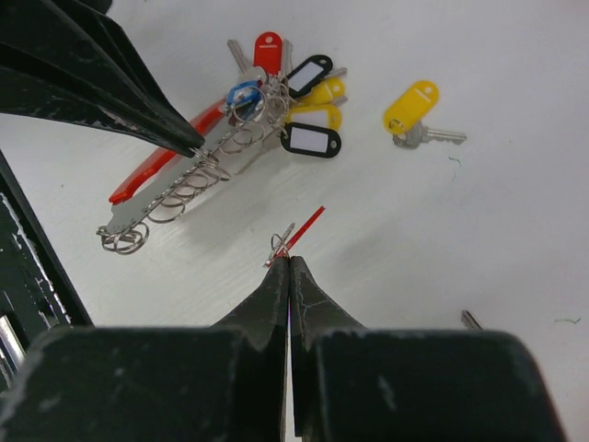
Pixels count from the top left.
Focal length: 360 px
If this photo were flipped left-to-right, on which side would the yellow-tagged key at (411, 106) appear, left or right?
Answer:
left
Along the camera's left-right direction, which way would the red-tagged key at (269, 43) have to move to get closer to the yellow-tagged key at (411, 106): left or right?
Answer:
right
